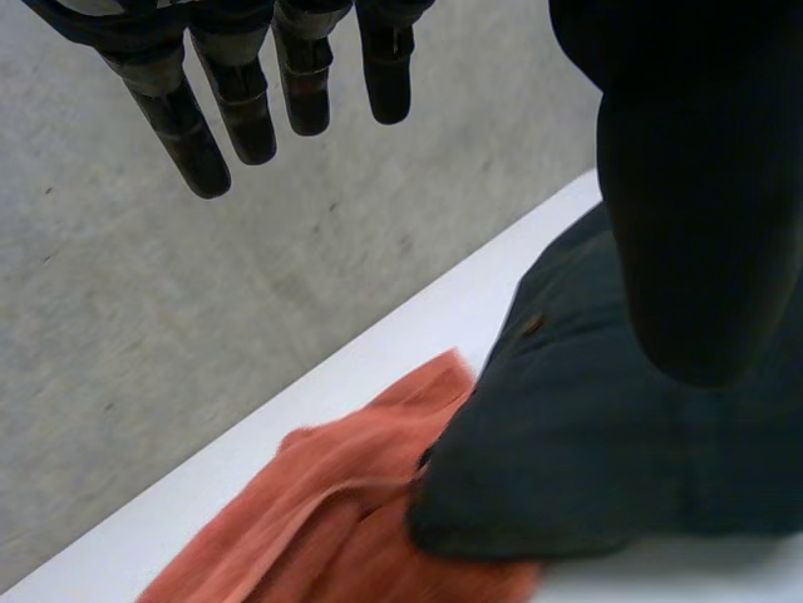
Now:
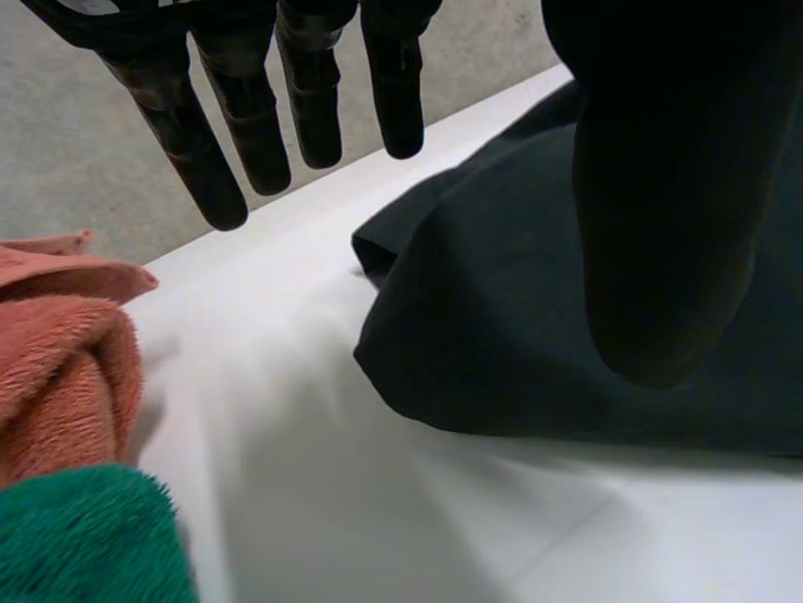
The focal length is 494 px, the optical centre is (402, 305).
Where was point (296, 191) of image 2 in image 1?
[192, 460]
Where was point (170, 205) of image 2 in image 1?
[43, 510]
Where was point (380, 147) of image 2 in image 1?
[280, 390]
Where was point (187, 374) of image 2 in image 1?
out of view
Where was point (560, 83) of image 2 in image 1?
[447, 303]
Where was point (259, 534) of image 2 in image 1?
out of view
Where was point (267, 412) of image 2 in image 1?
out of view
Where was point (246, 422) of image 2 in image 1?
out of view
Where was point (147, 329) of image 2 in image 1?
out of view
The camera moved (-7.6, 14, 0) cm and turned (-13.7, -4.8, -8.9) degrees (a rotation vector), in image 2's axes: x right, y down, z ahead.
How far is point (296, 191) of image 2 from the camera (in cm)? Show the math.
Same point in image 1: (192, 460)
Lens distortion: small
Without the rotation = (192, 460) rotated by (13.7, 4.8, 8.9) degrees = (235, 306)
Shift in y = 306 - 191 = 115 px
Pixels from centre = 306 - 305 = 1 px
Depth = (focal length × move down - pixels from centre × move ahead) / shift = (494 × 14 - 1 × 0) / 115 = (6916 - 0) / 115 = 6916 / 115 = 60.1 cm
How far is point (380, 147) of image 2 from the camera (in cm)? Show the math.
Same point in image 1: (280, 390)
Lens distortion: small
Without the rotation = (280, 390) rotated by (13.7, 4.8, 8.9) degrees = (322, 255)
Shift in y = 255 - 147 = 108 px
Pixels from centre = 255 - 305 = -50 px
Depth = (focal length × move down - pixels from centre × move ahead) / shift = (494 × 14 - (-50) × 0) / 108 = (6916 - 0) / 108 = 6916 / 108 = 64.0 cm
